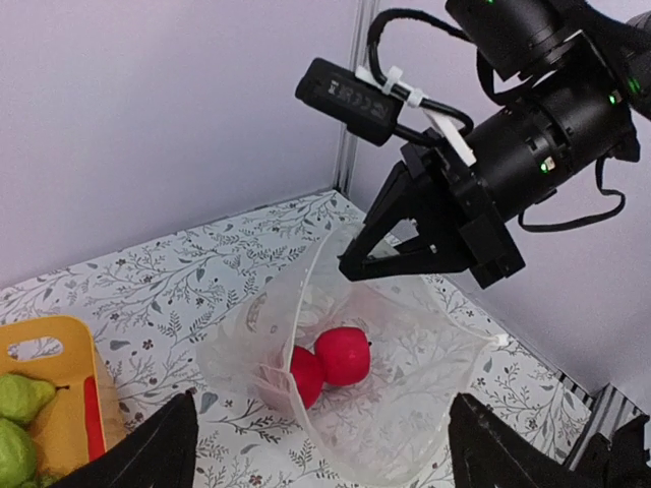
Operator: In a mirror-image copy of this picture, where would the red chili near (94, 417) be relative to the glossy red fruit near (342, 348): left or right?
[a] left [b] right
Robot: [b]
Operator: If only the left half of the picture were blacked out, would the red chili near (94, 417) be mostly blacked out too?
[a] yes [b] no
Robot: [a]
